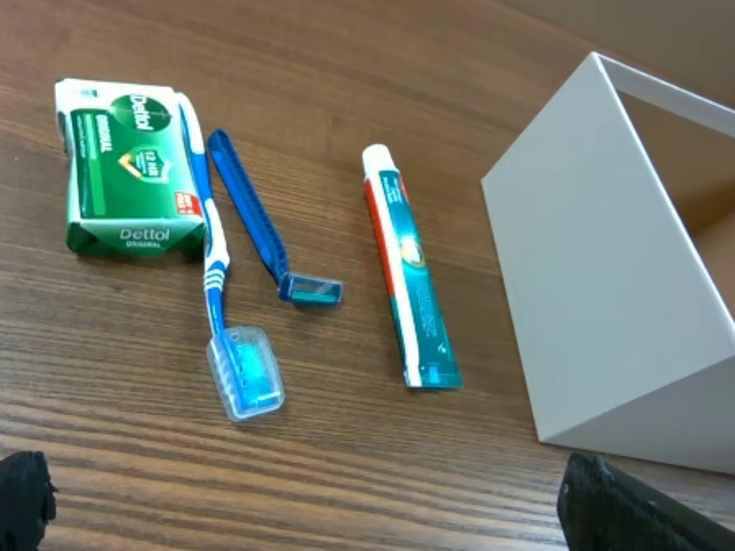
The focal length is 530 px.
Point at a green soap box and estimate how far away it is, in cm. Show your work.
Position in the image: (133, 205)
Edges: (69, 170), (187, 161)
Apparent size = sqrt((187 - 69)^2 + (170 - 161)^2) = 118 px
Physical size: about 4.9 cm
Distance = focal length * physical size / apparent size = 530 * 4.9 / 118 = 22.0 cm
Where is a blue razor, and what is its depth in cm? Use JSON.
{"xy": [304, 289], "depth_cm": 24.5}
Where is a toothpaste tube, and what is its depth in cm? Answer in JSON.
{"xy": [432, 371], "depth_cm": 24.8}
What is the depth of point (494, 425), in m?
0.26
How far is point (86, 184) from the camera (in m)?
0.21
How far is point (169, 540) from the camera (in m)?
0.18
